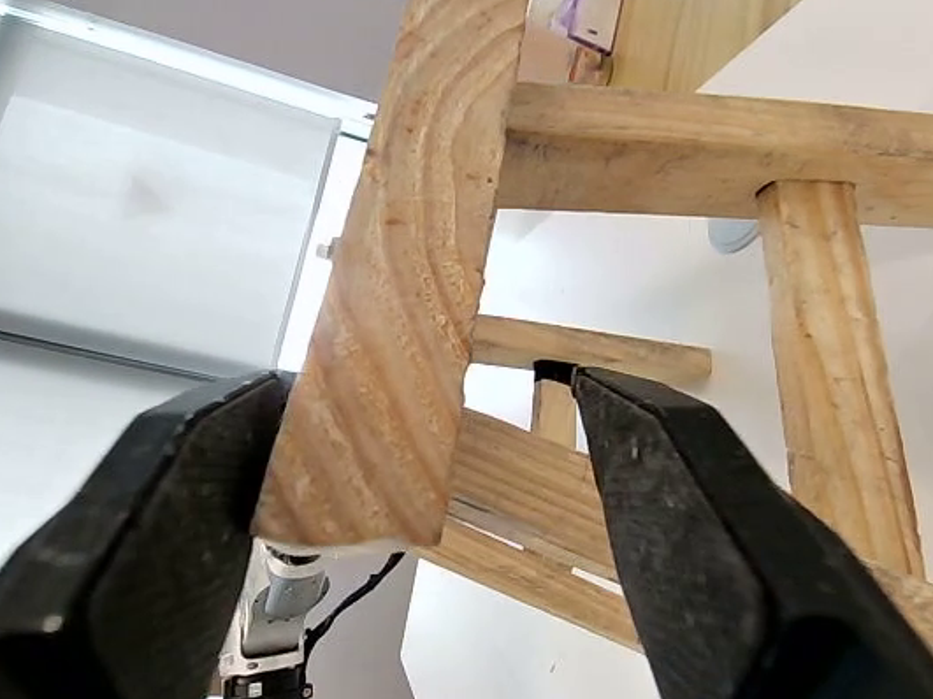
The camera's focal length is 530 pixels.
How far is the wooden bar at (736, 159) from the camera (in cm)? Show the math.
Real size ≈ 3.0 cm
Endpoints: (734, 216), (739, 98)
Apparent size = sqrt((739 - 734)^2 + (216 - 98)^2) = 118 px
Distance = focal length * real size / apparent size = 530 * 3.0 / 118 = 13.5 cm
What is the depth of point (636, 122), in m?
0.123
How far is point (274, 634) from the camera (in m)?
0.430
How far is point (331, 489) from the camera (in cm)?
7.8
